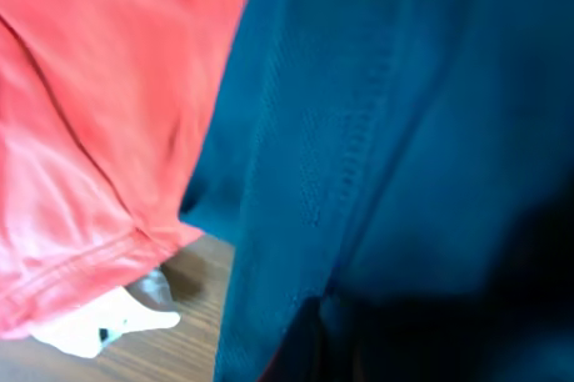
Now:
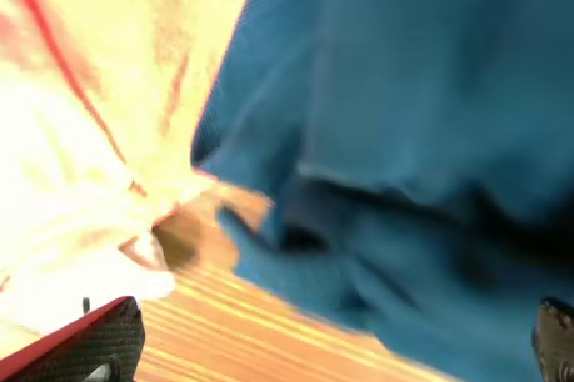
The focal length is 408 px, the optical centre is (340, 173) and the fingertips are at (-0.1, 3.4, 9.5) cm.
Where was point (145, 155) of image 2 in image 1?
[146, 205]
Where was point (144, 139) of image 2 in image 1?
[144, 191]
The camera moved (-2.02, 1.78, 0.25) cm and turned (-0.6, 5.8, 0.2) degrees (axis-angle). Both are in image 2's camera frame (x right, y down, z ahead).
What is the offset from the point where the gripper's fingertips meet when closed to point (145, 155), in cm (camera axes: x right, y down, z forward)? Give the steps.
Same point in image 1: (146, 205)
Lens distortion: small
Without the rotation = (146, 205) rotated by (0.6, -5.8, -0.2) degrees = (93, 203)
Parallax in x = 93 - 145 = -52 px
Pixels from centre = 93 - 340 = -247 px
Depth = (focal length × move right - pixels from centre × move ahead) / parallax = (408 × (-2.02) - (-247) × 0.25) / (-52) = (-824.16 - (-61.75)) / (-52) = -762.41 / (-52) = 14.7 cm
Right of the camera = (x - centre x) × depth / focal length = (145 - 340) × 14.7 / 408 = -7.0 cm
Down from the camera = (y - centre y) × depth / focal length = (155 - 173) × 14.7 / 408 = -0.6 cm
From the fingertips = (right, down, depth) - fingertips = (-7.0, -0.6, 14.7) - (-0.1, 3.4, 9.5) = (-6.9, -4.0, 5.2) cm
Between the fingers? no
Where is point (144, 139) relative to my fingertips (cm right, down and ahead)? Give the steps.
Same point in image 1: (144, 191)
Lens distortion: small
Without the rotation = (144, 191) rotated by (0.6, -5.8, -0.2) degrees = (91, 188)
Parallax in x = 91 - 144 = -53 px
Pixels from centre = 91 - 340 = -249 px
Depth = (focal length × move right - pixels from centre × move ahead) / parallax = (408 × (-2.02) - (-249) × 0.25) / (-53) = (-824.16 - (-62.25)) / (-53) = -761.91 / (-53) = 14.4 cm
Right of the camera = (x - centre x) × depth / focal length = (144 - 340) × 14.4 / 408 = -6.9 cm
Down from the camera = (y - centre y) × depth / focal length = (139 - 173) × 14.4 / 408 = -1.2 cm
From the fingertips = (right, down, depth) - fingertips = (-6.9, -1.2, 14.4) - (-0.1, 3.4, 9.5) = (-6.8, -4.6, 4.9) cm
Between the fingers? no
